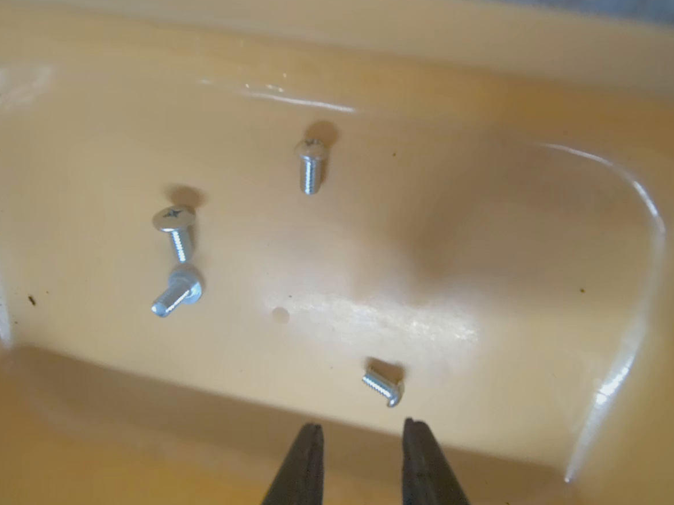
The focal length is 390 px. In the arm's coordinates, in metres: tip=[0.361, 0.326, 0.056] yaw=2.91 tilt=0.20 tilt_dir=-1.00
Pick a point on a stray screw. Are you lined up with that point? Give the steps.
Stray screw: pixel (174, 219)
Where the gripper would land: (381, 346)
Gap right in the image ≈ -0.065 m
Gap up in the image ≈ 0.039 m
Image right, in the arm's axes = (cos(yaw), sin(yaw)) = (cos(2.91), sin(2.91)) = (-0.973, 0.230)
Image up, in the arm's axes = (-sin(yaw), cos(yaw)) = (-0.230, -0.973)
Move = gap right * image right + gap up * image up = -0.065 * (-0.973, 0.230) + 0.039 * (-0.230, -0.973) = (0.054, -0.053) m
Target = tip + move = (0.361, 0.326) + (0.054, -0.053) = (0.415, 0.273) m
Length of the move = sqrt(0.054^2 + (-0.053)^2) = 0.076 m
Lined up (within 0.02 m)? 0.076 >= 0.02, so no
